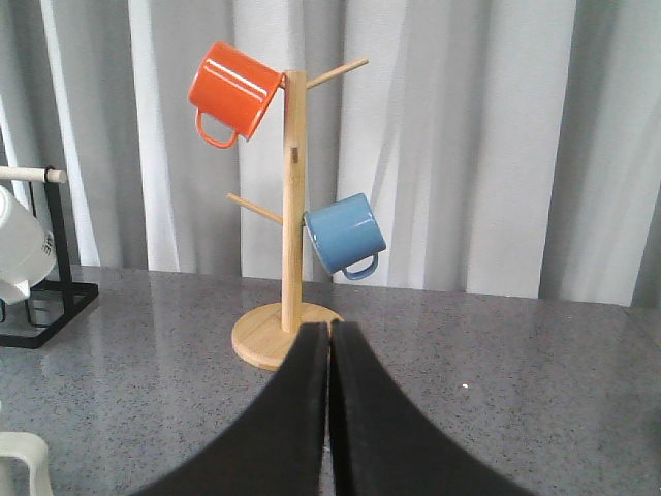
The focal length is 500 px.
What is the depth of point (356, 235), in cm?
49.9
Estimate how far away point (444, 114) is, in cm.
61.5
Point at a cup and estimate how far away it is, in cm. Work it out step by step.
Location: (343, 229)
Endpoints: (316, 252), (378, 227)
Apparent size = sqrt((378 - 316)^2 + (252 - 227)^2) = 67 px
Actual size ≈ 6.6 cm
Distance from the camera = focal length * actual size / apparent size = 500 * 6.6 / 67 = 49.3 cm
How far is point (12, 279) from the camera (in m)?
0.498
